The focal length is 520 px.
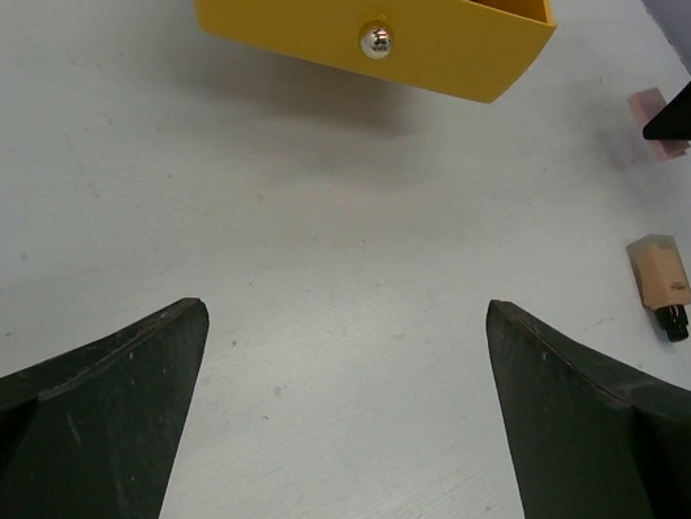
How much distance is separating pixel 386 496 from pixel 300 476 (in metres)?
0.062

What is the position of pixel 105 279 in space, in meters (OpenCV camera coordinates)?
(-0.163, 0.014, 0.355)

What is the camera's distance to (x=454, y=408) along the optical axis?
0.392 meters

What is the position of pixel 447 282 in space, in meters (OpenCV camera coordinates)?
(0.086, 0.019, 0.431)

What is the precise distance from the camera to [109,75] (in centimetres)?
41.3

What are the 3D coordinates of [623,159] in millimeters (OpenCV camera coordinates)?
(307, -111, 554)

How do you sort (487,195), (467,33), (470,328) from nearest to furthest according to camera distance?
(467,33) → (470,328) → (487,195)

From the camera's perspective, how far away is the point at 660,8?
72.9cm

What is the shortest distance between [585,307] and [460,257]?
0.425 feet

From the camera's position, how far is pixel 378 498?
353 mm

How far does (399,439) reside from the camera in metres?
0.371

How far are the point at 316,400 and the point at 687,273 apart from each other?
414mm

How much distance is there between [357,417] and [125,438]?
0.280 m

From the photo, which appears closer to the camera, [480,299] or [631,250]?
[480,299]

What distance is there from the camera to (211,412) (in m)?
0.343

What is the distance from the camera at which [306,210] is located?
0.418m

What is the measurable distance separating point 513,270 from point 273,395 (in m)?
0.237

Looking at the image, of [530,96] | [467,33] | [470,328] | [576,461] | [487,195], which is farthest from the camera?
[530,96]

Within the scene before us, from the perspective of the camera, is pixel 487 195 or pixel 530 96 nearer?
pixel 487 195

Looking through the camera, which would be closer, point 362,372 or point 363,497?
point 363,497

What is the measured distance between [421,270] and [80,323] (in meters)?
0.254

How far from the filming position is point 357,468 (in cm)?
35.6

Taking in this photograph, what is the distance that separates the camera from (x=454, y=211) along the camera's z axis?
46.1 centimetres
